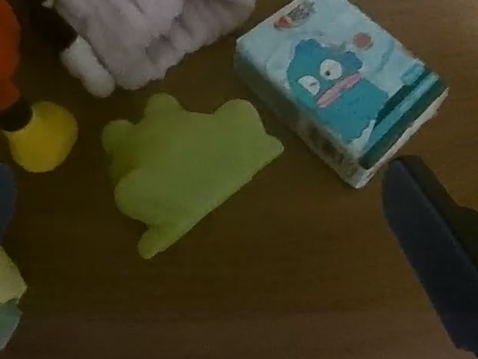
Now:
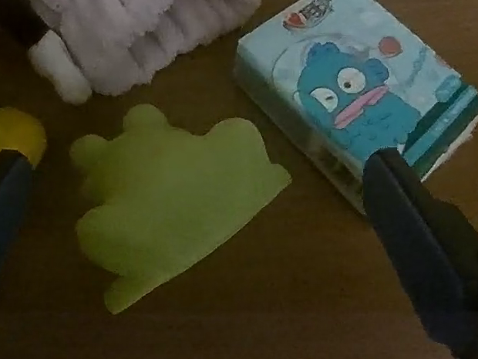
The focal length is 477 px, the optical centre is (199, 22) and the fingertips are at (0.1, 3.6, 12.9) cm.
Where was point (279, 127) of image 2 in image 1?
[273, 109]
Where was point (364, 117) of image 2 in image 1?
[342, 99]
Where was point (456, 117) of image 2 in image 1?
[419, 98]
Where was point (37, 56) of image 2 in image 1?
[68, 58]
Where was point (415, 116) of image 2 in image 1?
[384, 97]
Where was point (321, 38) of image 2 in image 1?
[305, 36]
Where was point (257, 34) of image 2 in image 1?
[252, 34]
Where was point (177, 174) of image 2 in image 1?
[192, 144]
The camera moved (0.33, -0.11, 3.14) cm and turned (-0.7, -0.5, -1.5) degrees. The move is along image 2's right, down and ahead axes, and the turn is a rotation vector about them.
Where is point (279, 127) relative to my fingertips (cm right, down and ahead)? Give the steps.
In image 1: (273, 109)
Lens distortion: small
With the camera's turn undone = (273, 109) rotated by (0.7, 0.5, 1.5) degrees = (275, 105)
Shift in y = 105 - 127 = -22 px
Pixels from centre = 105 - 22 = 83 px
Depth = (focal length * move down - pixels from centre * move ahead) / shift = (477 * (-0.11) - 83 * 3.14) / (-22) = (-52.47 - 260.62) / (-22) = -313.09 / (-22) = 14.2 cm
Right of the camera = (x - centre x) * depth / focal length = (279 - 199) * 14.2 / 477 = 2.4 cm
Down from the camera = (y - centre y) * depth / focal length = (127 - 22) * 14.2 / 477 = 3.1 cm
From the fingertips = (right, down, depth) - fingertips = (2.4, 3.1, 14.2) - (0.1, 3.6, 12.9) = (2.3, -0.5, 1.3) cm
Would the fingertips close on that exact spot? maybe
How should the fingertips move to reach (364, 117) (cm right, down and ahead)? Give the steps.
In image 1: (342, 99)
Lens distortion: too large to triangulate
Depth ≈ 12.7 cm
Right of the camera ≈ 4.7 cm
Down from the camera ≈ 2.7 cm
From the fingertips = (right, down, depth) - fingertips = (4.7, 2.7, 12.7) - (0.1, 3.6, 12.9) = (4.6, -0.9, -0.2) cm
Would the fingertips close on that exact spot? maybe
